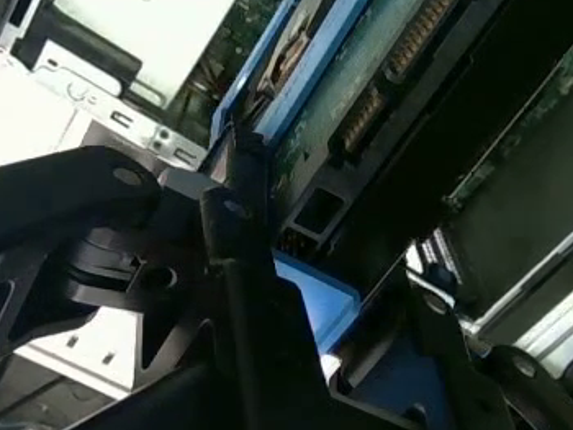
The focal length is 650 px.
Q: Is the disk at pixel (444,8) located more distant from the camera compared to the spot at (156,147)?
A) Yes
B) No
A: B
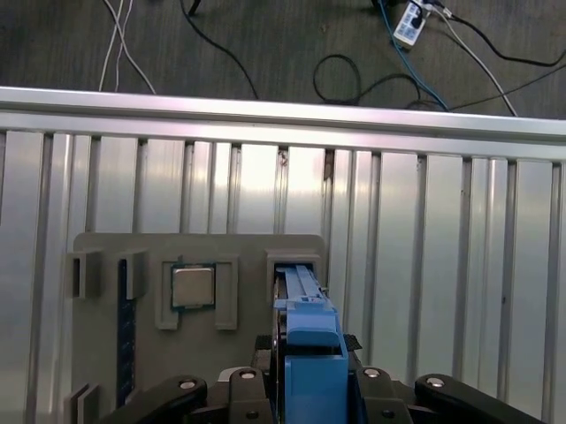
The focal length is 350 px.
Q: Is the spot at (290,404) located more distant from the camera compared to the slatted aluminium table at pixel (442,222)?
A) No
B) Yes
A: A
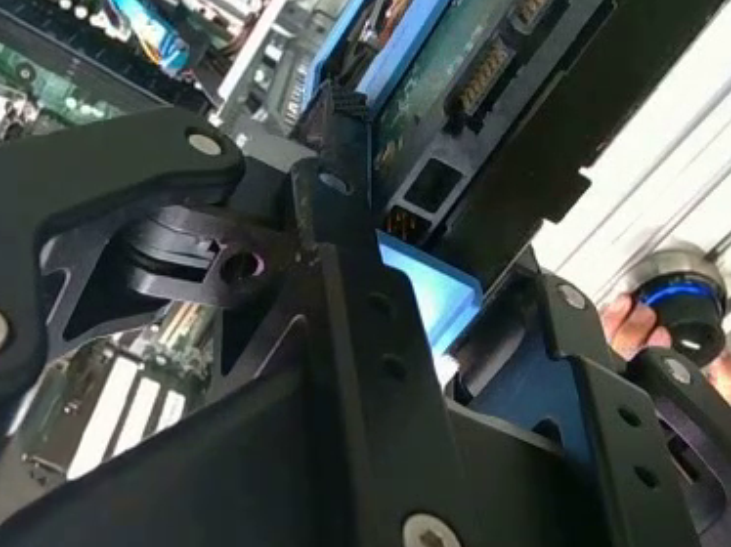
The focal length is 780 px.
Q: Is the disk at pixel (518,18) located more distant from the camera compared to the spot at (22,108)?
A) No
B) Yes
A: A
